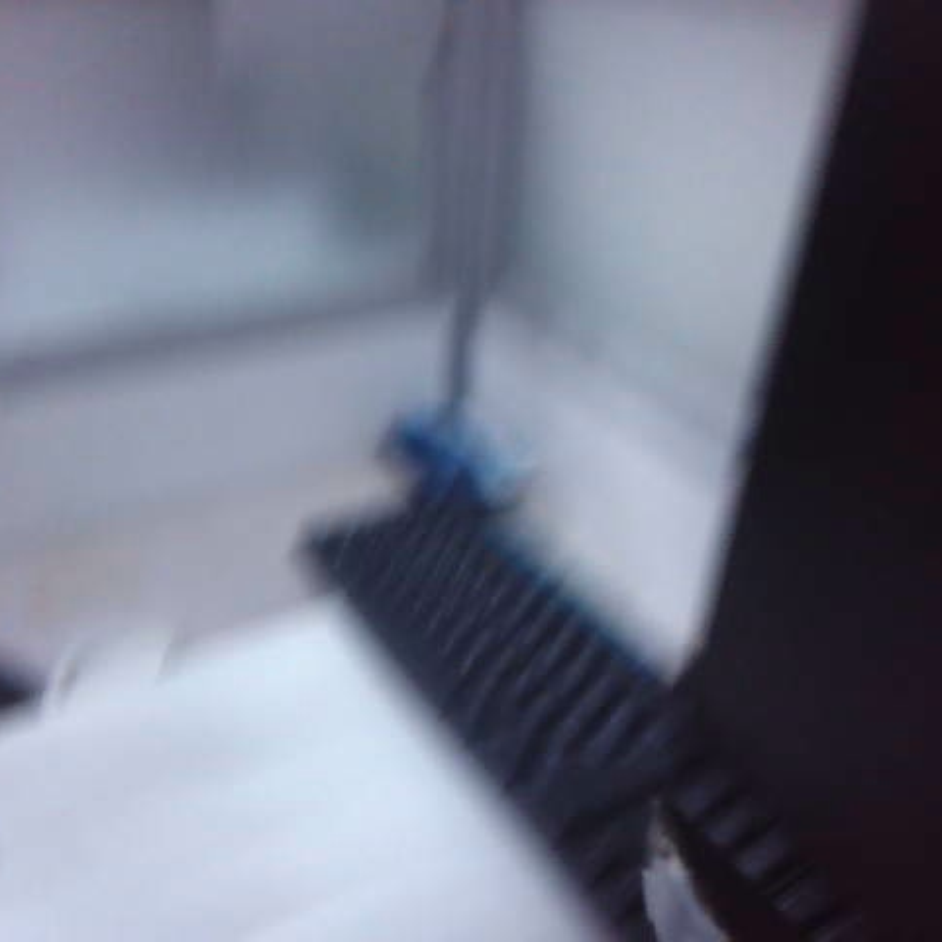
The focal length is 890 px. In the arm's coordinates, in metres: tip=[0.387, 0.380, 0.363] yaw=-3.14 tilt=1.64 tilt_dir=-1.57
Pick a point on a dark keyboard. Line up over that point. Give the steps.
Dark keyboard: pixel (528, 670)
Where the gripper would land: below the picture
Offset right in the picture ≈ 0.081 m
Offset up in the picture ≈ 0.336 m
Picture right, in the arm's axes = (cos(yaw), sin(yaw)) = (cos(-3.14), sin(-3.14)) = (-1.000, -0.002)
Picture up, in the arm's axes = (-sin(yaw), cos(yaw)) = (0.002, -1.000)
Move = offset right · picture right + offset up · picture up = 0.081 · (-1.000, -0.002) + 0.336 · (0.002, -1.000) = (-0.080, -0.336) m
Goal = tip + move = (0.387, 0.380) + (-0.080, -0.336) = (0.307, 0.044) m
Distance to move = √((-0.080)² + (-0.336)²) = 0.345 m
Lined up before the move (within 0.02 m)? 0.345 ≥ 0.02, so no
